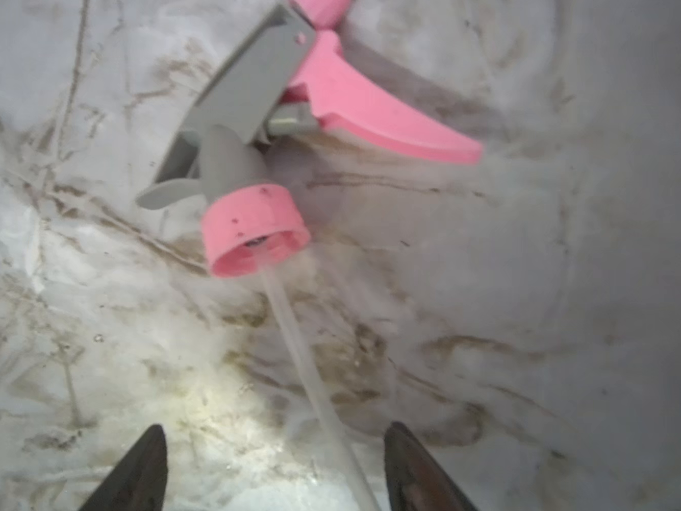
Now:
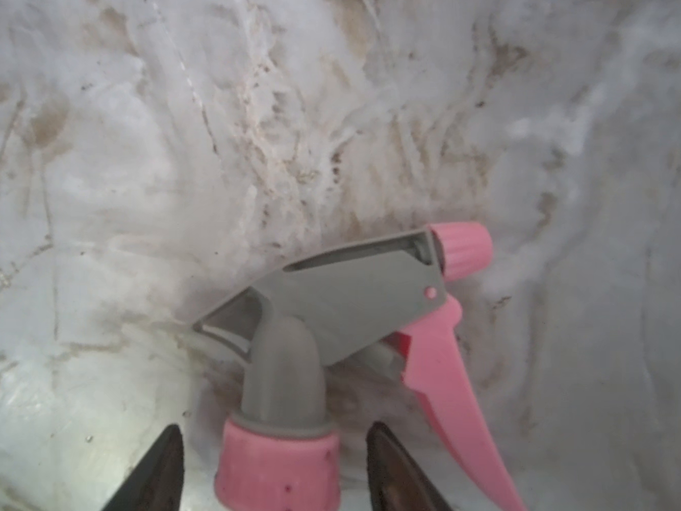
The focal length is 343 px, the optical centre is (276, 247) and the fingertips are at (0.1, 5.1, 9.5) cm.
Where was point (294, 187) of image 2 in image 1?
out of view
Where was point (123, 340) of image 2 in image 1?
[171, 84]
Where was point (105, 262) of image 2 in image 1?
[157, 27]
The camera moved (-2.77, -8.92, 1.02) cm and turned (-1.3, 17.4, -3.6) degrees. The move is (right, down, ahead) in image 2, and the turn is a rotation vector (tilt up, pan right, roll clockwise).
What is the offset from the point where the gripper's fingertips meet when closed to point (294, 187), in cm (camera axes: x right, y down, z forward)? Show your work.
In image 1: out of view, so can't triangulate
Depth ≈ 10.3 cm
Right of the camera = (x - centre x) * depth / focal length = (294 - 276) * 10.3 / 343 = 0.5 cm
Down from the camera = (y - centre y) * depth / focal length = (187 - 247) * 10.3 / 343 = -1.8 cm
From the fingertips = (right, down, depth) - fingertips = (0.5, -1.8, 10.3) - (0.1, 5.1, 9.5) = (0.4, -6.9, 0.8) cm
Would the fingertips close on that exact spot? no
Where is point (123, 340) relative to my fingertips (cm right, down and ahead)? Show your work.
In image 1: (171, 84)
Lens distortion: small
With the camera's turn undone = (171, 84) rotated by (1.3, -17.4, 3.6) degrees = (52, 37)
Disparity in y = 37 - 340 = -303 px
Pixels from centre = 37 - 247 = -210 px
Depth = (focal length * move down - pixels from centre * move ahead) / disparity = (343 * (-8.92) - (-210) * 1.02) / (-303) = (-3059.56 - (-214.2)) / (-303) = -2845.36 / (-303) = 9.4 cm
Right of the camera ≈ -4.2 cm
Down from the camera ≈ 2.4 cm
From the fingertips = (right, down, depth) - fingertips = (-4.2, 2.4, 9.4) - (0.1, 5.1, 9.5) = (-4.3, -2.7, -0.1) cm
Would the fingertips close on that exact spot? no
